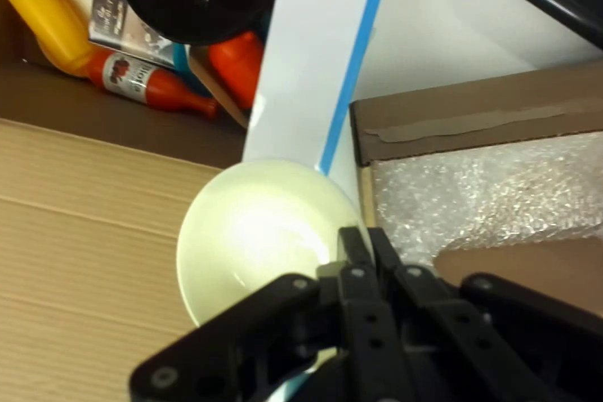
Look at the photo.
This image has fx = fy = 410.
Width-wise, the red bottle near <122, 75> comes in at 0.030 m.
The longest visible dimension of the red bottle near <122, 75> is 0.107 m.
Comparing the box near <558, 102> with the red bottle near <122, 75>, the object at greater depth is the red bottle.
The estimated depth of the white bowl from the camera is 0.184 m.
